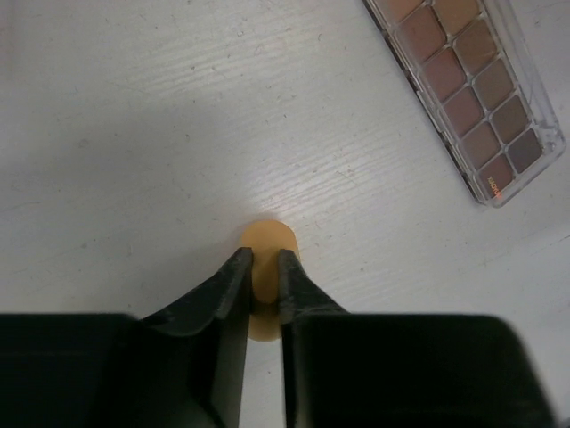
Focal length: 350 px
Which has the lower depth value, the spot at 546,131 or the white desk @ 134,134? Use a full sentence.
Checking the spot at 546,131 against the white desk @ 134,134, the one with less depth is the white desk @ 134,134.

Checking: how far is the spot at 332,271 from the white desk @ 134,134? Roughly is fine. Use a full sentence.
The Euclidean distance from the spot at 332,271 to the white desk @ 134,134 measures 11 cm.

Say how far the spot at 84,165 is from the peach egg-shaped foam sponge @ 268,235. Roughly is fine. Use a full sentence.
The estimated distance from the peach egg-shaped foam sponge @ 268,235 to the spot at 84,165 is 8 cm.

